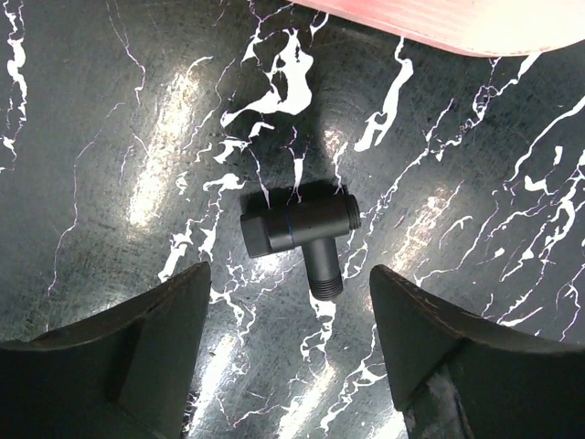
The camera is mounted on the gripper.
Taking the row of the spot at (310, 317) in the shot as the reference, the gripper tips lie above it.
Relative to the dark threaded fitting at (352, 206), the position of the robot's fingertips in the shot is lower.
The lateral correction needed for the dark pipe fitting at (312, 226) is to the right.
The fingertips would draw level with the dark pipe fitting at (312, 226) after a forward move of 4.0 cm.
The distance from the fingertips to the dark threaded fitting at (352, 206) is 6.1 cm.
